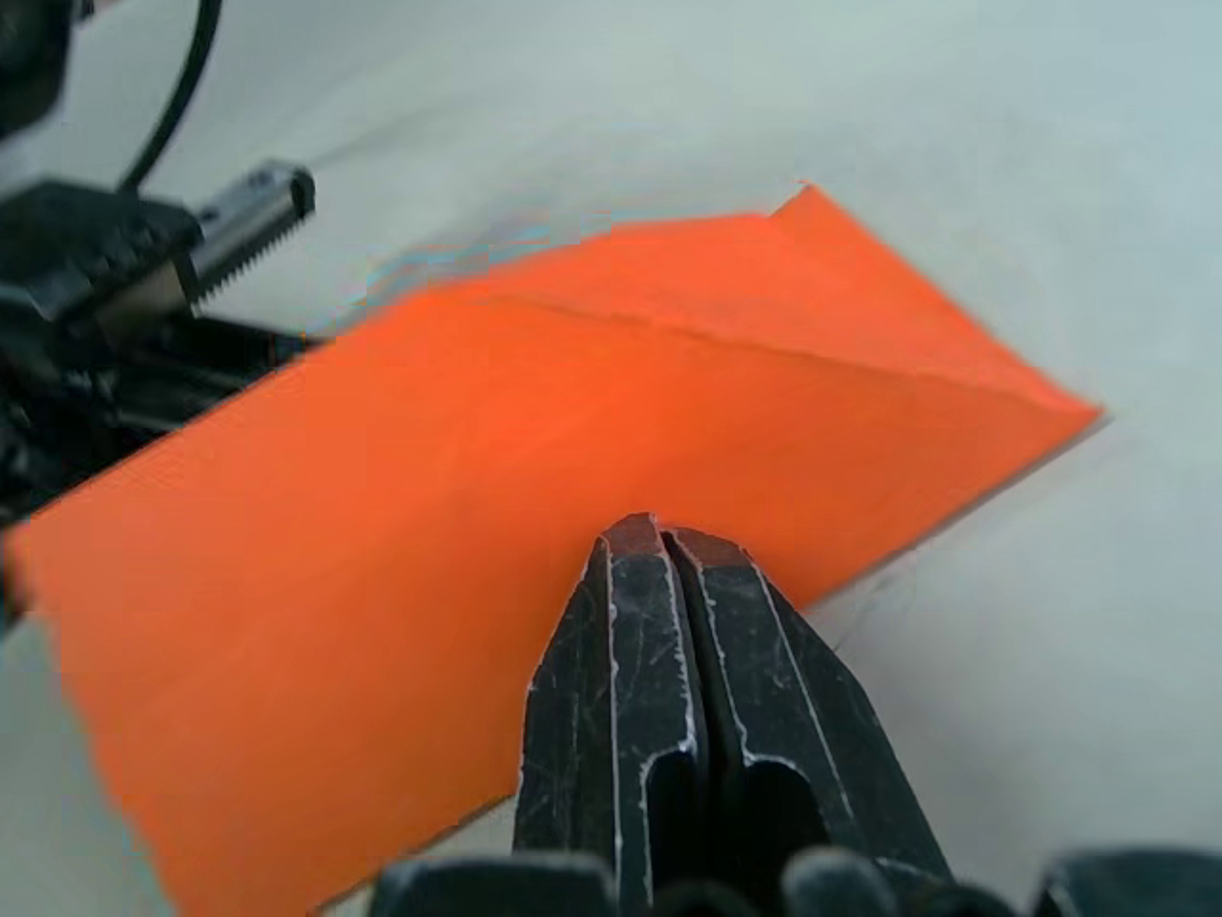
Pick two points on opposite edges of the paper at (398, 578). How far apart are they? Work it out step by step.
Real span ≈ 14.3 cm
Opposite edges: (96, 758), (915, 273)
Span in the image = √((915 − 96)² + (758 − 273)²) = 952 px
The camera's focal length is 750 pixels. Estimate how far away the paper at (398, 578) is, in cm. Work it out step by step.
Depth = focal length × real span ÷ span in the image = 750 × 14.3 ÷ 952 = 11.3 cm
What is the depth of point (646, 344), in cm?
10.8
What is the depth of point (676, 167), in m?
0.177
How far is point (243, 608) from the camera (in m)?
0.102
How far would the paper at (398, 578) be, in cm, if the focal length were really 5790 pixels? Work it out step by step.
Depth = focal length × real span ÷ span in the image = 5790 × 14.3 ÷ 952 = 87.0 cm
